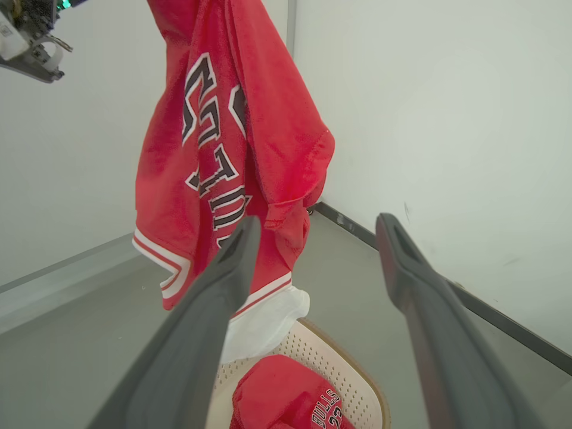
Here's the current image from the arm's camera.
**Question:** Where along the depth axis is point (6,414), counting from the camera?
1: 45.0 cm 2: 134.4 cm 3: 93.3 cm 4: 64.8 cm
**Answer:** 1

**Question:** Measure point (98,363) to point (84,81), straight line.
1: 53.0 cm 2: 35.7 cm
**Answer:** 1

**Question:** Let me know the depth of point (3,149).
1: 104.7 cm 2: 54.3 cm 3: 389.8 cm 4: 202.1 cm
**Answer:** 2

